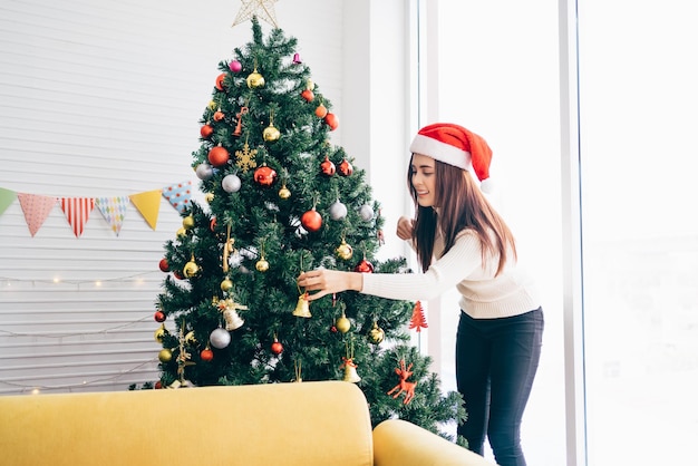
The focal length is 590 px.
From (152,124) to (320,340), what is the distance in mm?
1704

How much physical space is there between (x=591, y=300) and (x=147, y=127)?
2232mm

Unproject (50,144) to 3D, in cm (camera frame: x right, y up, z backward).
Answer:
(-140, 42, -276)

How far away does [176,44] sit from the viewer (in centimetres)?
308

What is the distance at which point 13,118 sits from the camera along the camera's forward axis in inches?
106

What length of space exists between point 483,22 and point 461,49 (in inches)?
8.5

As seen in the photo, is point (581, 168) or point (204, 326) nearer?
point (204, 326)

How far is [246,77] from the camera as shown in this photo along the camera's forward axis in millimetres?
2004

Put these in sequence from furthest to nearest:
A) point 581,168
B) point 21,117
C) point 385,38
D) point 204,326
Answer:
point 385,38 → point 21,117 → point 581,168 → point 204,326

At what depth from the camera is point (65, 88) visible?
2809 mm

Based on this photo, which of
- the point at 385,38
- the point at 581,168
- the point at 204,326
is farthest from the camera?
the point at 385,38

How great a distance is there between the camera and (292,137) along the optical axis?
6.26 ft

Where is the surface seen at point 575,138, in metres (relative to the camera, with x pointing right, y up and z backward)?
(0.87, 0.36, -2.25)

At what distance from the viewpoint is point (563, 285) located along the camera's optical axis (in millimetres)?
2246

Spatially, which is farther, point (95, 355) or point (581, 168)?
point (95, 355)

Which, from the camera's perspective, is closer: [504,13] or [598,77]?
[598,77]

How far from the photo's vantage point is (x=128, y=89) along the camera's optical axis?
295cm

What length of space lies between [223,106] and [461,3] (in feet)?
5.54

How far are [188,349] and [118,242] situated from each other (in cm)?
120

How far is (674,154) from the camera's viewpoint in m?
1.92

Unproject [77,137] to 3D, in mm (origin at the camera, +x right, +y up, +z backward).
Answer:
(-1307, 459, -2826)

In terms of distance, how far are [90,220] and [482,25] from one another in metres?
2.13

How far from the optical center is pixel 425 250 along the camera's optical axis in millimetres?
2244
